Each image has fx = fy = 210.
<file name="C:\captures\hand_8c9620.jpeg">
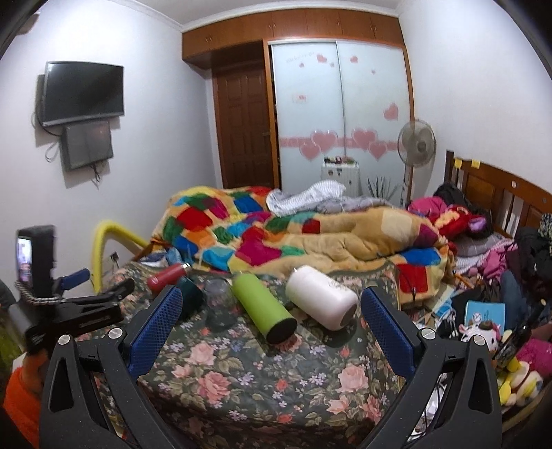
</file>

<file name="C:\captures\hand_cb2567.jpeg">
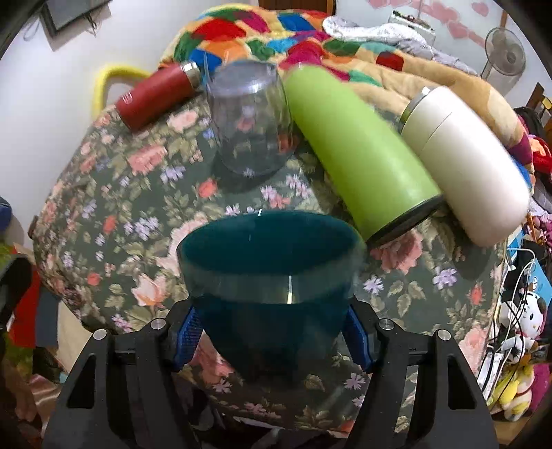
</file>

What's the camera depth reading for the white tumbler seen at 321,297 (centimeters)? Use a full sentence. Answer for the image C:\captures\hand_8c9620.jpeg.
The camera sees the white tumbler seen at 321,297 at a depth of 35.3 cm.
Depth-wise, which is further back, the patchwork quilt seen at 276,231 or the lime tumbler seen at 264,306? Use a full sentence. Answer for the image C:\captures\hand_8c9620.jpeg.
Between the patchwork quilt seen at 276,231 and the lime tumbler seen at 264,306, the object deeper in the scene is the patchwork quilt.
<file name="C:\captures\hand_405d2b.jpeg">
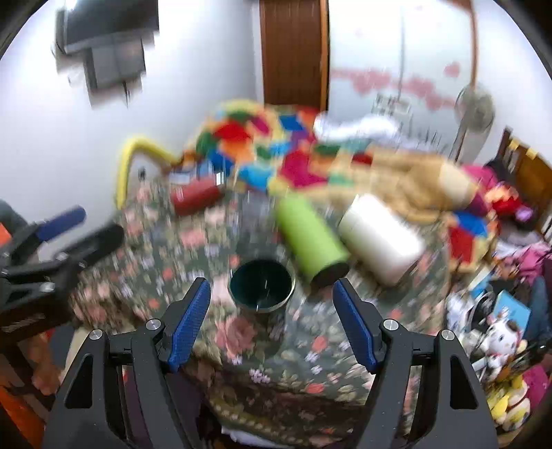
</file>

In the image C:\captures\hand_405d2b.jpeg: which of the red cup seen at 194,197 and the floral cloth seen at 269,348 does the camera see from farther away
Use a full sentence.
Of the red cup seen at 194,197 and the floral cloth seen at 269,348, the one farther from the camera is the red cup.
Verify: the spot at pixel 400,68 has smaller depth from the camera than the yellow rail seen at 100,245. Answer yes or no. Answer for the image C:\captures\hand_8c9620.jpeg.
no
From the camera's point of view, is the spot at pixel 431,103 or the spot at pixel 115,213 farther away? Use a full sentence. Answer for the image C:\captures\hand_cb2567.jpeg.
Between the spot at pixel 115,213 and the spot at pixel 431,103, the one lying at greater depth is the spot at pixel 115,213.
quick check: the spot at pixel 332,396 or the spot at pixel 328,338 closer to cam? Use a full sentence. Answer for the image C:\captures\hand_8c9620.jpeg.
Of the spot at pixel 328,338 and the spot at pixel 332,396, the one nearer the lens is the spot at pixel 332,396.
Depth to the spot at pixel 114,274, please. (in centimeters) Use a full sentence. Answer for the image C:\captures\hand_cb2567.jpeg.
The spot at pixel 114,274 has a depth from the camera of 16.3 cm.
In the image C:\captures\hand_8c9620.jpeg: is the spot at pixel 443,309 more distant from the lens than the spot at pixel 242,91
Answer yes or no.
no
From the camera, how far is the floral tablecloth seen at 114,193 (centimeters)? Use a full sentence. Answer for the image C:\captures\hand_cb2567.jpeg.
The estimated depth of the floral tablecloth seen at 114,193 from the camera is 20.1 cm.
